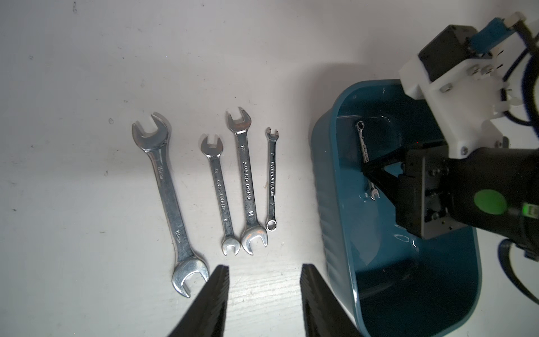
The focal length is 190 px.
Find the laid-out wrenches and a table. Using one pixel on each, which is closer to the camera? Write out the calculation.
Laid-out wrenches: at (245, 180), depth ~ 21.4 cm
Table: at (87, 87), depth ~ 18.5 cm
Compare the depths: 18.5 < 21.4
Answer: table
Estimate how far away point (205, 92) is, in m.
0.21
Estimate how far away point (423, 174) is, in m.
0.14
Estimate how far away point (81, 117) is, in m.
0.18
